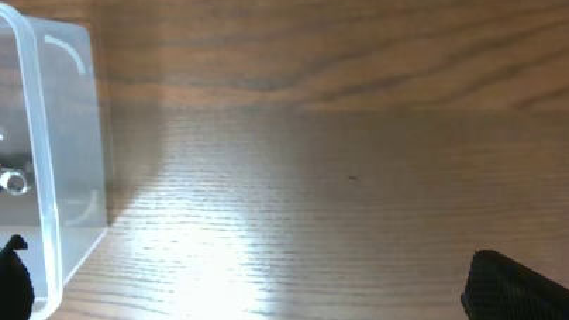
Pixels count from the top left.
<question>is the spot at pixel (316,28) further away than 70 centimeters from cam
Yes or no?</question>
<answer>No</answer>
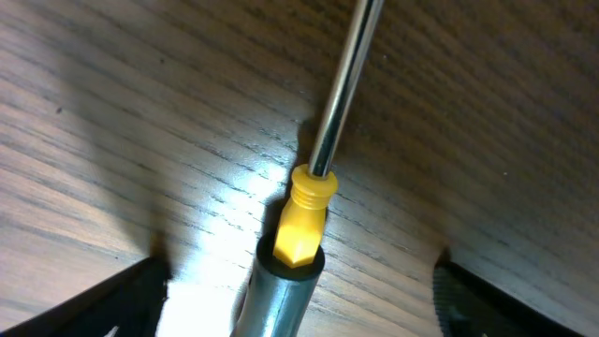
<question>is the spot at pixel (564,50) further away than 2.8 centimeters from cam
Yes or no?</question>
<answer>Yes</answer>
